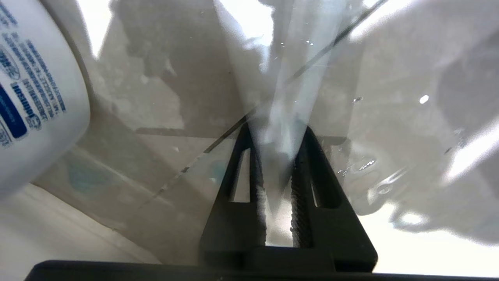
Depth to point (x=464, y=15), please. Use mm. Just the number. 75
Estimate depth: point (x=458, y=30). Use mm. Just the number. 78
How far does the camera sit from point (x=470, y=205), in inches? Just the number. 4.5
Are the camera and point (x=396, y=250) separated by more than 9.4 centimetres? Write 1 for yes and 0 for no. 1
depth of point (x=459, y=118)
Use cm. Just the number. 9.2
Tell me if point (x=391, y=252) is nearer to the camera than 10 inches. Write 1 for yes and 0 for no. 1
